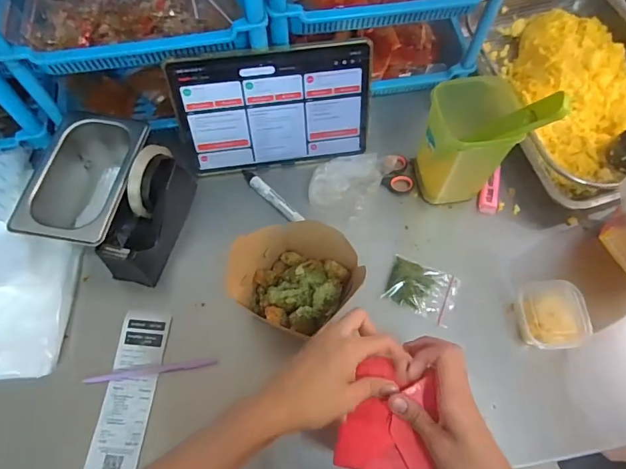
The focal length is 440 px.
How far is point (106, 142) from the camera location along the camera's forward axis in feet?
1.957

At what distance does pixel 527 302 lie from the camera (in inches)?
20.68

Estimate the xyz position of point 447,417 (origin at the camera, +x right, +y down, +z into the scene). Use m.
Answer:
(0.113, 0.154, 0.369)

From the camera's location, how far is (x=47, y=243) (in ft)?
1.860

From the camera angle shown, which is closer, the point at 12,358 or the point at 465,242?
the point at 12,358

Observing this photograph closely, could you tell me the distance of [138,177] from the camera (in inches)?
20.74

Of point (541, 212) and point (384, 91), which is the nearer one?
point (541, 212)

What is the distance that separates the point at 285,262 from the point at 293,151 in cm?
16.9

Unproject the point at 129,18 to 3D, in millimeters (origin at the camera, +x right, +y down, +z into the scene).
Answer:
(-227, -266, 550)

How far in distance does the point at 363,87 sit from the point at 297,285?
27.2cm

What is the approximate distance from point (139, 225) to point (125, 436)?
0.791 ft

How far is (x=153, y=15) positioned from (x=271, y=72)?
163mm

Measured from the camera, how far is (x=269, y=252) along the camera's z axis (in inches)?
21.53

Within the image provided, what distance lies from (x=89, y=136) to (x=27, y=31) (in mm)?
130

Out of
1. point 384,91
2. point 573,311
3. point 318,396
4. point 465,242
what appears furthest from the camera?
point 384,91

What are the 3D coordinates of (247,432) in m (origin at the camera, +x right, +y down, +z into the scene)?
(-0.051, 0.152, 0.341)

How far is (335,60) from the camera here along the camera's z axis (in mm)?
556

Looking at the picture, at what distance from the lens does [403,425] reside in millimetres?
397

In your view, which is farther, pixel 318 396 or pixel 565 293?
pixel 565 293

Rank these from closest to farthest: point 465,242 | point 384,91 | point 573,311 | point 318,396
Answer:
1. point 318,396
2. point 573,311
3. point 465,242
4. point 384,91

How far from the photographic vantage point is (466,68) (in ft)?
2.160

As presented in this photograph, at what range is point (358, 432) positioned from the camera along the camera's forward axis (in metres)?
0.399

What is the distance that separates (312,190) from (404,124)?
224 millimetres
